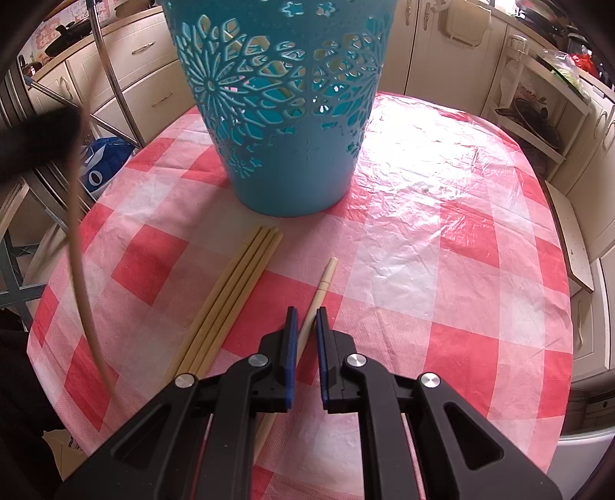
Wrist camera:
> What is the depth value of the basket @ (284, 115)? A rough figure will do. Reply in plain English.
Maybe 9 cm.
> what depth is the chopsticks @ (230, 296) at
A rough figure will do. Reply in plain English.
Estimated at 13 cm.
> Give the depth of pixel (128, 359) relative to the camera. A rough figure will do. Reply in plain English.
The depth is 11 cm.
